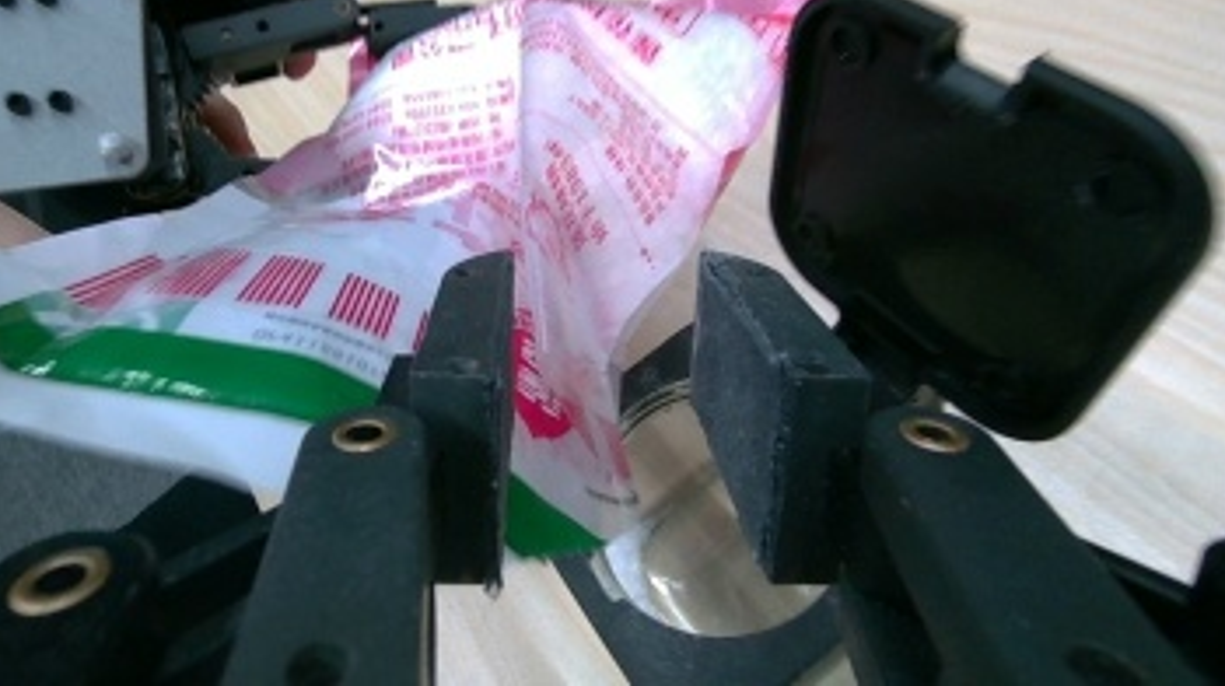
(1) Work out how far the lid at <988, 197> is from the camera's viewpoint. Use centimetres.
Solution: Its depth is about 12 centimetres.
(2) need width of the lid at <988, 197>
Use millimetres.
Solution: About 71 millimetres across.
